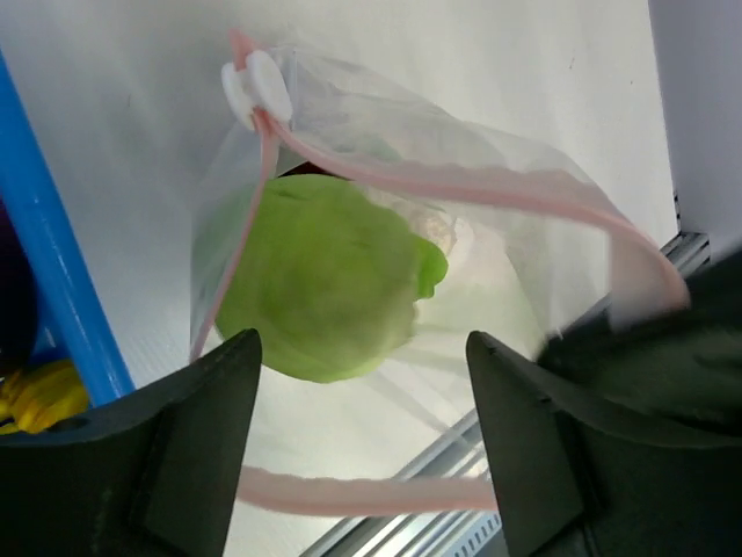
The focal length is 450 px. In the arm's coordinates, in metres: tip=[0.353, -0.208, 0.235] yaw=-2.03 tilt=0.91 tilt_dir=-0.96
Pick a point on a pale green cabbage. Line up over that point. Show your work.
Pale green cabbage: at (319, 279)
Spot straight below the gripper: (327, 326)
Gap right in the image: about -0.001 m
Gap up in the image: about 0.018 m
Image right, in the arm's axes = (cos(yaw), sin(yaw)) = (cos(-2.03), sin(-2.03)) = (-0.443, -0.896)
Image up, in the arm's axes = (-sin(yaw), cos(yaw)) = (0.896, -0.443)
Move = gap right * image right + gap up * image up = -0.001 * (-0.443, -0.896) + 0.018 * (0.896, -0.443) = (0.017, -0.007) m
Target = tip + move = (0.353, -0.208) + (0.017, -0.007) = (0.370, -0.215) m
Distance to move = sqrt(0.017^2 + (-0.007)^2) = 0.018 m
Lined up before moving (within 0.02 m)? 0.018 < 0.02, so yes
